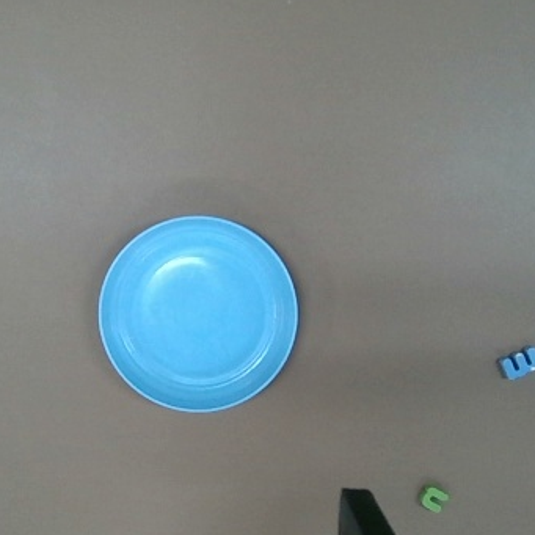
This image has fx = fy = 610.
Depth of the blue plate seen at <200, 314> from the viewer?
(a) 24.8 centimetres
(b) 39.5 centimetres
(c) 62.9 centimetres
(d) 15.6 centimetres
c
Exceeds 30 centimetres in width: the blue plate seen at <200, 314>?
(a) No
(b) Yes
a
